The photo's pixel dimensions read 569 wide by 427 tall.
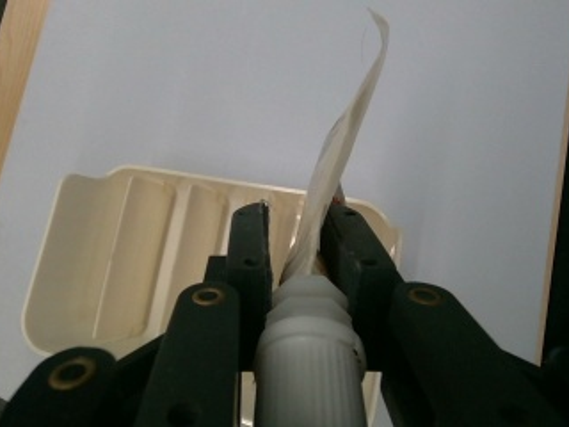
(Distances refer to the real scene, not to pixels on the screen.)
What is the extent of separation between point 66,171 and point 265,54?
0.224 m

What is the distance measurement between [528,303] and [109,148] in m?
0.370

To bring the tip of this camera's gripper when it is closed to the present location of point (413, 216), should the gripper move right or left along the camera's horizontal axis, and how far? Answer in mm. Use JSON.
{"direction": "right", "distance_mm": 97}

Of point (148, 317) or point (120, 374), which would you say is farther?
point (148, 317)

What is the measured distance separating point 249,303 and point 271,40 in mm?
318

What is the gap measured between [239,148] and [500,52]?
8.66 inches

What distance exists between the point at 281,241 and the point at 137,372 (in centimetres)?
24.7

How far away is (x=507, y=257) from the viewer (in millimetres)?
289

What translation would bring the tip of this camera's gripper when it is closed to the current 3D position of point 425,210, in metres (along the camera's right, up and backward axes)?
(0.106, 0.010, -0.190)

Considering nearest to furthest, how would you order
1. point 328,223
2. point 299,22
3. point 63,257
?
point 328,223 < point 63,257 < point 299,22

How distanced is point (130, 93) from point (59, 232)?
6.54 inches

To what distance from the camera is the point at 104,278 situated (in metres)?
0.299

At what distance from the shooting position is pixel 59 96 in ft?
1.243

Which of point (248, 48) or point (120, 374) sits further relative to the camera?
point (248, 48)

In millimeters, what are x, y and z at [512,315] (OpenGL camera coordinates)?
(159, -72, -282)

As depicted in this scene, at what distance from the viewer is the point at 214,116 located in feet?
1.135

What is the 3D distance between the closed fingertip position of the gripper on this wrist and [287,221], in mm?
200

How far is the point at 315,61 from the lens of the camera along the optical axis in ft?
1.108

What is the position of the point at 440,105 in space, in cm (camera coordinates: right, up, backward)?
(12.2, 8.5, -31.4)

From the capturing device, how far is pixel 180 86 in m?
0.356

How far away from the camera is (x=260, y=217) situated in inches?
4.53

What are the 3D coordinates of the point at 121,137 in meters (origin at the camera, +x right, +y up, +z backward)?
(-0.157, 0.073, -0.360)

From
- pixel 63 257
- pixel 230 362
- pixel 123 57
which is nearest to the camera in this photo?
pixel 230 362

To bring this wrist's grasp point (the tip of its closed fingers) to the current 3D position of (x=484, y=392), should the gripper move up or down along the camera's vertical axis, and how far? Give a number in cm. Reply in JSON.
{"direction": "down", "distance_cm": 1.7}

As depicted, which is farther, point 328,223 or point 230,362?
point 328,223

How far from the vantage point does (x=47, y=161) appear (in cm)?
37.2

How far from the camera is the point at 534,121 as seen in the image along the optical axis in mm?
300
